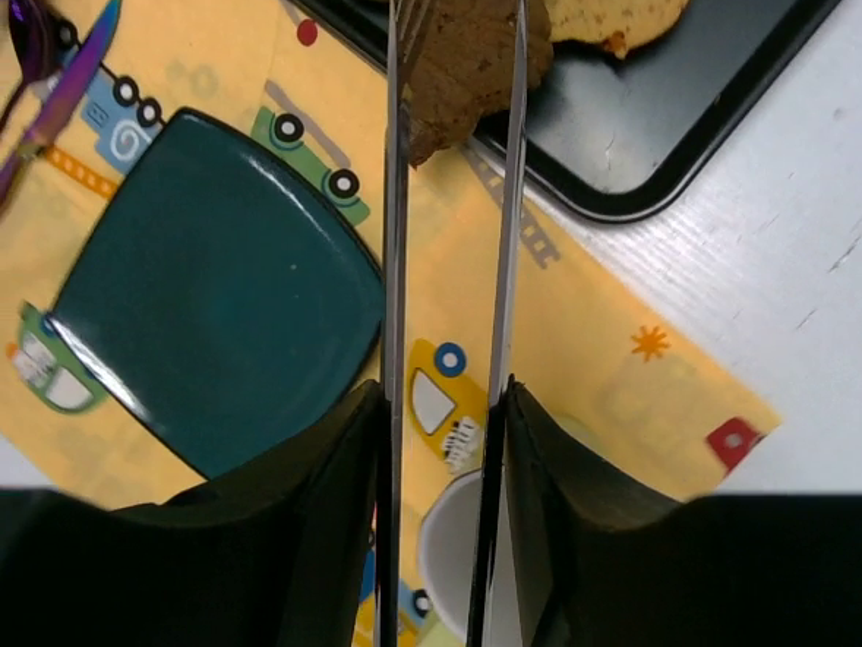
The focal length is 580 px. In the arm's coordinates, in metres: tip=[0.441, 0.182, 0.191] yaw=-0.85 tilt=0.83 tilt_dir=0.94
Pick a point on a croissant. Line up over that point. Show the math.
Croissant: at (461, 50)
Going straight down, the gripper lands at: (528, 333)
Offset right in the picture ≈ -0.022 m
Offset up in the picture ≈ 0.126 m
Picture right, in the arm's axes = (cos(yaw), sin(yaw)) = (cos(-0.85), sin(-0.85)) = (0.660, -0.751)
Picture up, in the arm's axes = (-sin(yaw), cos(yaw)) = (0.751, 0.660)
Move = offset right * picture right + offset up * picture up = -0.022 * (0.660, -0.751) + 0.126 * (0.751, 0.660) = (0.080, 0.100) m
New position = tip + move = (0.441, 0.182) + (0.080, 0.100) = (0.521, 0.282) m
Length of the move = sqrt(0.080^2 + 0.100^2) = 0.128 m
Lined up before the move (within 0.02 m)? 0.128 >= 0.02, so no
